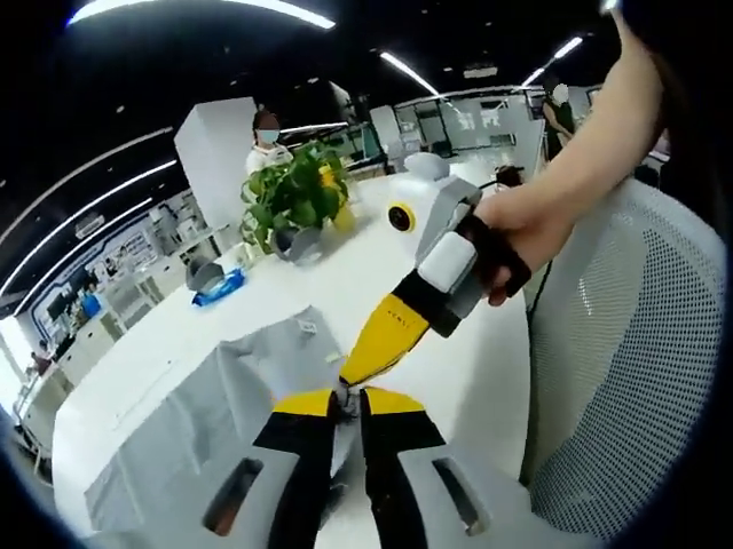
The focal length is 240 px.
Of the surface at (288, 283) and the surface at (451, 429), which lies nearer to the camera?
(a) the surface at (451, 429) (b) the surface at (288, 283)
a
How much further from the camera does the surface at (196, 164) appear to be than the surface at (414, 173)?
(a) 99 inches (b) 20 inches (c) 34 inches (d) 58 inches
a
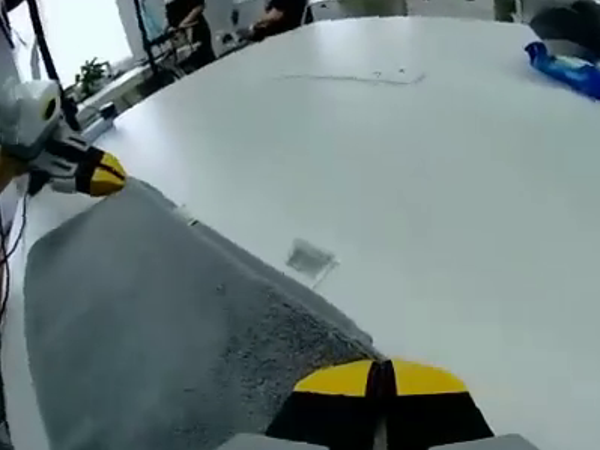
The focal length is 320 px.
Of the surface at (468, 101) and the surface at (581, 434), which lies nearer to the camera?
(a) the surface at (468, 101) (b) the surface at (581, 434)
b
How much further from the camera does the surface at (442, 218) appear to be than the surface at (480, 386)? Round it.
3 inches
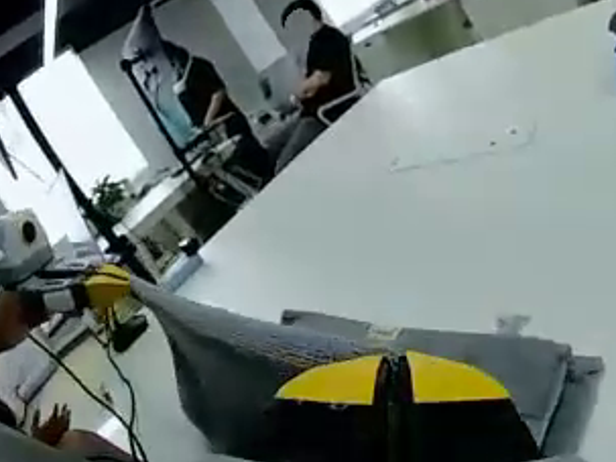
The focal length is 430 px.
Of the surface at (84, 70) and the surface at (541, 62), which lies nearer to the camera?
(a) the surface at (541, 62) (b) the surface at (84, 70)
a
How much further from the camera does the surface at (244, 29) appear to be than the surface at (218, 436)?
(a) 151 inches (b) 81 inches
a
